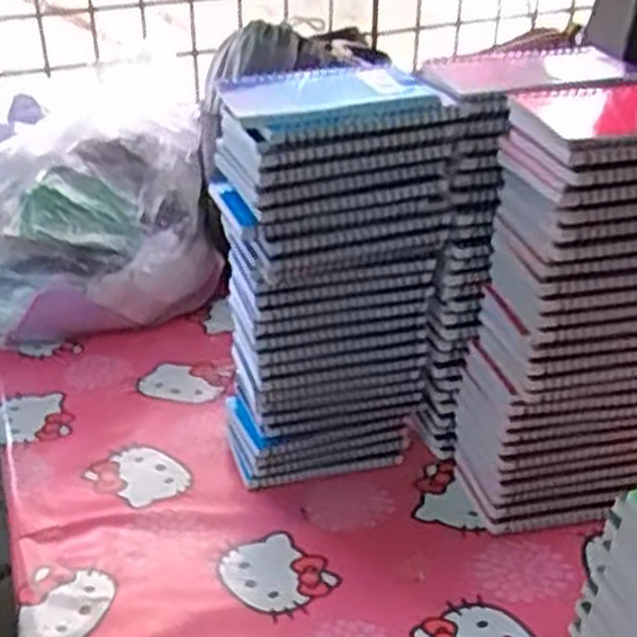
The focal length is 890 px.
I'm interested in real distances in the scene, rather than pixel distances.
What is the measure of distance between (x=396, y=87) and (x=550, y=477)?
0.946 ft

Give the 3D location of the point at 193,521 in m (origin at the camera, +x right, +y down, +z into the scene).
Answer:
(-0.097, 0.157, 0.670)

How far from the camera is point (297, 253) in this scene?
2.025 feet

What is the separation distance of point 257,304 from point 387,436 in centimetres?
16.6

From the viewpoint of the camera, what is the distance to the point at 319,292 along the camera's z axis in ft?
2.116

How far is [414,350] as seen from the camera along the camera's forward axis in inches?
27.54

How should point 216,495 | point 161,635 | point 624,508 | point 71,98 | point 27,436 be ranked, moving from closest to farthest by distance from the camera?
point 624,508 < point 161,635 < point 216,495 < point 27,436 < point 71,98

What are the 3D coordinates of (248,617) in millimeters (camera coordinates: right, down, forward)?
(-48, 204, 583)

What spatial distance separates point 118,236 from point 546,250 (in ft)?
1.501

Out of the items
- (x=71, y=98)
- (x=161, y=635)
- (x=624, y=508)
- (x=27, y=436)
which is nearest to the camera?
(x=624, y=508)

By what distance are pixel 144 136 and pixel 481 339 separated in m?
0.435

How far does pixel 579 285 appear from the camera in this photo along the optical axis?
1.901 feet

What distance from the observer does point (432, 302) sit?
0.689m

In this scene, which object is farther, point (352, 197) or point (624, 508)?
point (352, 197)

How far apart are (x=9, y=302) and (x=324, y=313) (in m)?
0.380

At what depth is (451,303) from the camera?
2.247 ft

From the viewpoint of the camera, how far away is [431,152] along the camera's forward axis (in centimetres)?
61.9

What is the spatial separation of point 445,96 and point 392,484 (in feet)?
0.950

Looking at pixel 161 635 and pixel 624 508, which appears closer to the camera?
pixel 624 508

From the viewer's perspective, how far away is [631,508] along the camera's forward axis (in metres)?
0.320

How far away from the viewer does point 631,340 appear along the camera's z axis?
61.3 cm

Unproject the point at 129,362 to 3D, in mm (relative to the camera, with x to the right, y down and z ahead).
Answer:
(-185, 46, 876)
